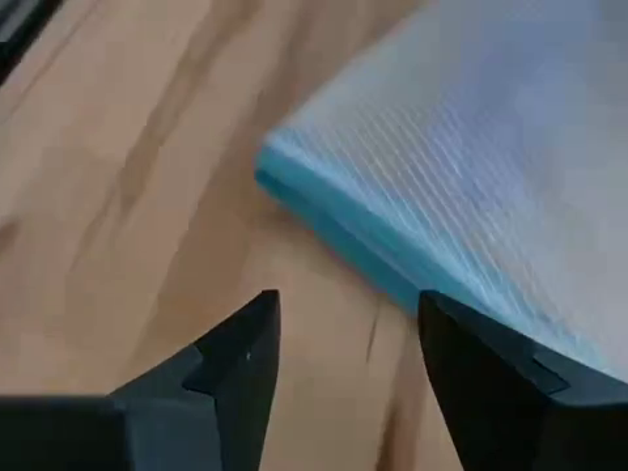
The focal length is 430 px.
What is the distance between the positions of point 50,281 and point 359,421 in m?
0.129

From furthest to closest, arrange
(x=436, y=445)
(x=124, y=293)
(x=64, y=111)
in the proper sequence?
(x=64, y=111)
(x=124, y=293)
(x=436, y=445)

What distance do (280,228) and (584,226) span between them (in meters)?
0.108

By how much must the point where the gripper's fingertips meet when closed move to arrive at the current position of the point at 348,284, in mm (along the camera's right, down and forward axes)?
(2, -2, 39)

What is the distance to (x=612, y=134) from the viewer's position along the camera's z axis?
160 millimetres

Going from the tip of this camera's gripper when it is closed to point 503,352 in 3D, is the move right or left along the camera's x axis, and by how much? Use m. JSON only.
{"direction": "right", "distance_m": 0.021}

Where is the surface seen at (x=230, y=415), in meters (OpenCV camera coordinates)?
(-0.012, 0.026, 0.062)

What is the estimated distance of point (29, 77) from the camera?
0.222 m

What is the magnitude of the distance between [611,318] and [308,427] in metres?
0.101

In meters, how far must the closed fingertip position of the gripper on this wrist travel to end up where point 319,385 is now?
0.039

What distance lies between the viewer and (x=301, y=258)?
155 millimetres

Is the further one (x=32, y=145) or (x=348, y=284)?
(x=32, y=145)

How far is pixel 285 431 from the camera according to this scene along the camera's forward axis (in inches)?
5.13

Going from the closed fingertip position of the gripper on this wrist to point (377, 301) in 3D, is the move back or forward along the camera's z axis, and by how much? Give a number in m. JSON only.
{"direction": "forward", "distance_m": 0.035}

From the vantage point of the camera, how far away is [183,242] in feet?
0.540

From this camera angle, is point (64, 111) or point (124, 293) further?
point (64, 111)

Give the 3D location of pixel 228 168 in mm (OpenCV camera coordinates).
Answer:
(-36, -28, 177)

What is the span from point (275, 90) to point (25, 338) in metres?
0.142

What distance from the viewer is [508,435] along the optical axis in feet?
0.217

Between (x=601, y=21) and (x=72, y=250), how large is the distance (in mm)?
244

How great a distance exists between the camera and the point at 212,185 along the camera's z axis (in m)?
0.175

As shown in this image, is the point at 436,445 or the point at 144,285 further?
the point at 144,285

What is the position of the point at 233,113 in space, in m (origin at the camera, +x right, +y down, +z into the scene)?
(-0.036, -0.055, 0.191)

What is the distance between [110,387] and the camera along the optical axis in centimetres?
14.3

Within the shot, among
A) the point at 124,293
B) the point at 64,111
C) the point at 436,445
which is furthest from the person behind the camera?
the point at 64,111

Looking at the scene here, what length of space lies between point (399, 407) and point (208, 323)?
0.070m

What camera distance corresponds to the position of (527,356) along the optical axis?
0.226ft
